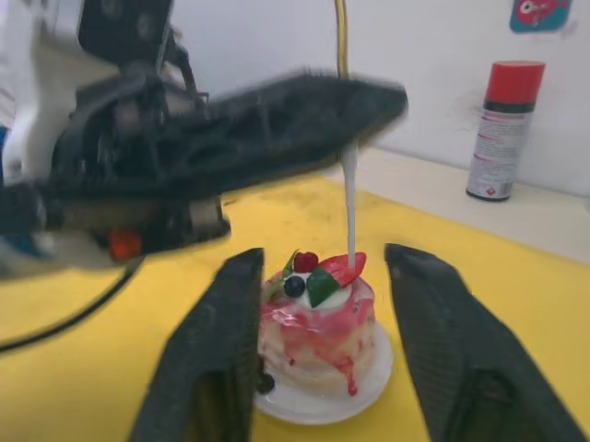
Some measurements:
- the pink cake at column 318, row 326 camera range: 223 mm.
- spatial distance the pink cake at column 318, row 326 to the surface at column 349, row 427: 73 mm.
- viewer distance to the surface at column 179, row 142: 105 mm.
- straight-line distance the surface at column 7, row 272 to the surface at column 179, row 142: 101 mm.
